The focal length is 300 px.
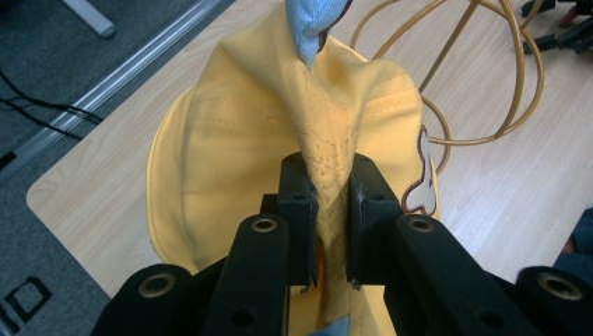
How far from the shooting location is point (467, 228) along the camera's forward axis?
38.7cm

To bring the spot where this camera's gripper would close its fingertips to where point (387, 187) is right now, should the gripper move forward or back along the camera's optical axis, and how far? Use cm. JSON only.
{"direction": "back", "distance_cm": 2.6}

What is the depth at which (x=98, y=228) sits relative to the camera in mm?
405

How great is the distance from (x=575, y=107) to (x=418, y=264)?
0.543 meters

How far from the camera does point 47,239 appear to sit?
1.048 metres

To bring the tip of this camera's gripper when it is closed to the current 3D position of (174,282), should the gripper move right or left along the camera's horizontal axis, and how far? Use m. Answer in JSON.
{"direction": "left", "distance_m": 0.035}

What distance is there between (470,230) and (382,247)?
1.217 feet

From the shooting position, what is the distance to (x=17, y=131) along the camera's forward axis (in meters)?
1.174

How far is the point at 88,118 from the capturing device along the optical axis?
3.863 ft

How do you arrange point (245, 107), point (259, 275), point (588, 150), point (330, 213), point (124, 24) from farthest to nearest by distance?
point (124, 24) → point (588, 150) → point (245, 107) → point (330, 213) → point (259, 275)

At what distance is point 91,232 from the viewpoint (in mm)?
404

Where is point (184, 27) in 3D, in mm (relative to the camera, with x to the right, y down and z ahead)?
(-475, -599, 1286)

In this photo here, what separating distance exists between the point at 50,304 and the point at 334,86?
1.285 metres

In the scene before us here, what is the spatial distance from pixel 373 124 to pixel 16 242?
1.393 meters

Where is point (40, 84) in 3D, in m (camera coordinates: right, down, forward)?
(-1.045, -0.339, 1.229)

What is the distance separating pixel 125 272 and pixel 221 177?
32.5cm

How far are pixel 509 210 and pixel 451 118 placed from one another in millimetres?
145

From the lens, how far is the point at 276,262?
2.44 inches

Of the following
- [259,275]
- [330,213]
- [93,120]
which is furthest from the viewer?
[93,120]

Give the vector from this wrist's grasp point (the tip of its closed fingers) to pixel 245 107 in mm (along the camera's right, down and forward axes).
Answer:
(-34, -35, 30)

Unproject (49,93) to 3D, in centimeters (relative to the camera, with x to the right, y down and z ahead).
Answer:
(-99.4, -30.2, 121.5)

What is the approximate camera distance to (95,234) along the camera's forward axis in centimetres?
40.2

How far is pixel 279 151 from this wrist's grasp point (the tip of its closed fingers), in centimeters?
3.4

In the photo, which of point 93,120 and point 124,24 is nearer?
point 93,120

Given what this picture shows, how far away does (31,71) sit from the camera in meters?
1.249

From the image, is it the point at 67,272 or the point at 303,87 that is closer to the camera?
the point at 303,87
